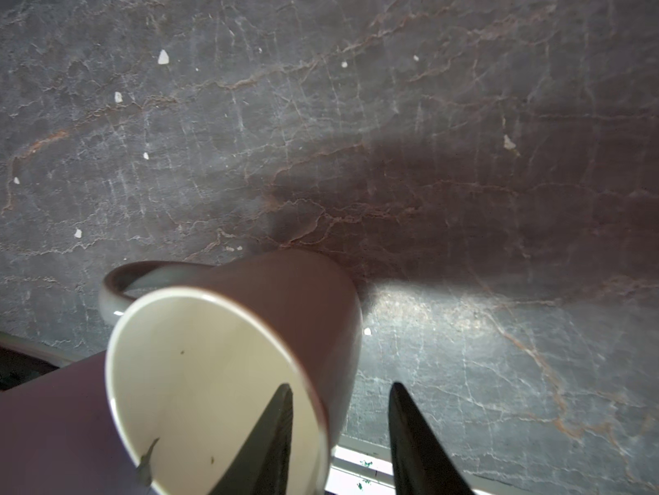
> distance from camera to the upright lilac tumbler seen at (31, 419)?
10.4 cm.
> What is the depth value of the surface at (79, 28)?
20.4 cm.
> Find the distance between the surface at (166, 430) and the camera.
11.0 cm.
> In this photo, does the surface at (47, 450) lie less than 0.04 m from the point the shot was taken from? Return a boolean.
False
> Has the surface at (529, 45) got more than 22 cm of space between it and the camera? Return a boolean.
False
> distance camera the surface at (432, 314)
16.4 cm.
